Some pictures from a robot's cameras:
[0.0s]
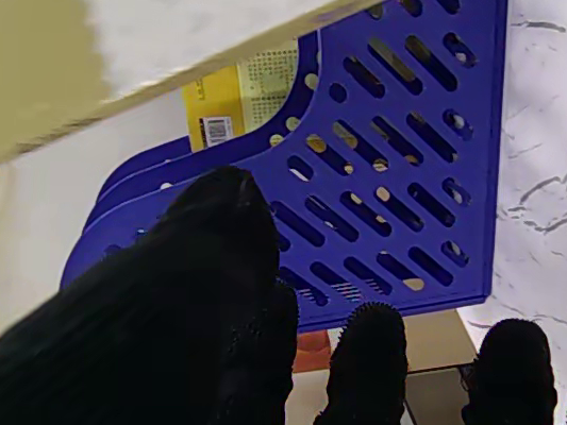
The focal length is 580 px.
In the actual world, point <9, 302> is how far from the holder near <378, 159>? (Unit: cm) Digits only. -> 55.9
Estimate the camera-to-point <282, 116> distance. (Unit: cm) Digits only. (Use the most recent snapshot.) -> 43.8
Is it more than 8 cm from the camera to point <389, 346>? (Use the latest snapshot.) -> Yes.
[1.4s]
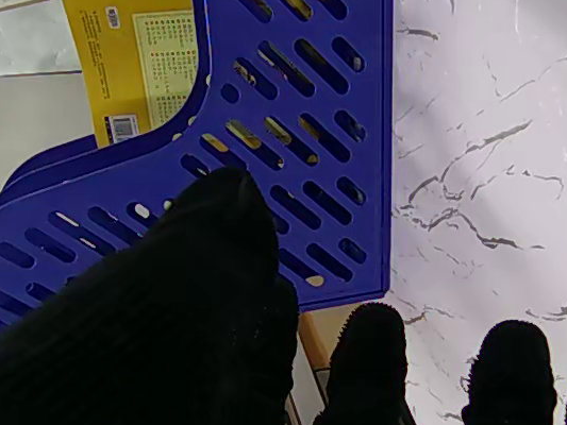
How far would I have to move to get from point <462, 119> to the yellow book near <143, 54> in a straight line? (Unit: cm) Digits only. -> 28.2
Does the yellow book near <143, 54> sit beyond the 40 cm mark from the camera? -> Yes.
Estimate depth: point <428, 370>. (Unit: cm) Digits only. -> 39.7
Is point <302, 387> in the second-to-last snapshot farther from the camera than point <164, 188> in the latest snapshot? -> Yes.
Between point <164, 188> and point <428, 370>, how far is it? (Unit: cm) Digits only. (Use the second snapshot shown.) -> 22.0
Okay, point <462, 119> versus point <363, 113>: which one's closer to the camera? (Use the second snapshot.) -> point <462, 119>
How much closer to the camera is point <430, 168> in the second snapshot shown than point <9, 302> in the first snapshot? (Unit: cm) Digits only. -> 38.9
